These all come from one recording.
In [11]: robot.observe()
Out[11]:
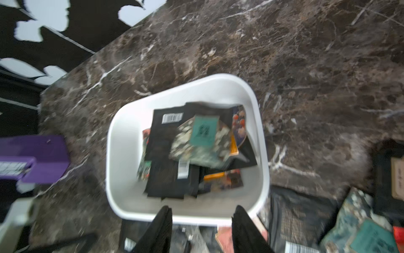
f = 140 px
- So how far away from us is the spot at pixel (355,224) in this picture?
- 0.156 metres
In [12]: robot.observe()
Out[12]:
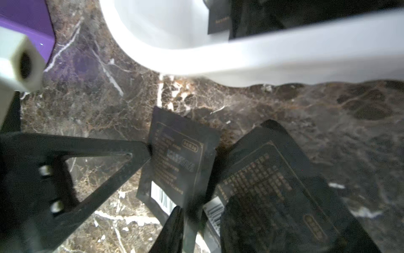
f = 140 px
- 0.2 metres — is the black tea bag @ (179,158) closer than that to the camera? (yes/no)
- yes
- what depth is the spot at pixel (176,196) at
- 0.117 metres
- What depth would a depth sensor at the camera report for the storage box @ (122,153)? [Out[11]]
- 0.256 metres
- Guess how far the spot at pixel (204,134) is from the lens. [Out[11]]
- 0.204 metres
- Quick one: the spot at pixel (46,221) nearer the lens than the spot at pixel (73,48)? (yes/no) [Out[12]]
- yes
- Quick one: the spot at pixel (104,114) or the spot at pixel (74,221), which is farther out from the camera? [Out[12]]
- the spot at pixel (104,114)
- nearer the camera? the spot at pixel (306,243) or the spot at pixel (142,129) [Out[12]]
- the spot at pixel (306,243)
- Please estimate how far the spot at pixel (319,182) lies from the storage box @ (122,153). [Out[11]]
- 0.301 metres
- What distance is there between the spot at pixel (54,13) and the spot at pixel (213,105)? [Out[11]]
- 0.443 metres
